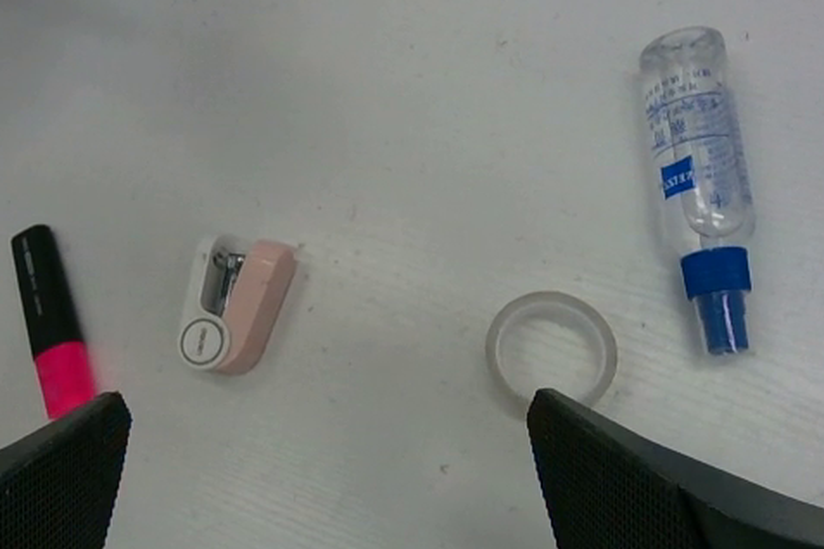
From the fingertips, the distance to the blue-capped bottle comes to 0.19 meters.
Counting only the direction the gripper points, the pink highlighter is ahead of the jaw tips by 0.13 meters.
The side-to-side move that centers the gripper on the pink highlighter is 0.14 meters to the left.
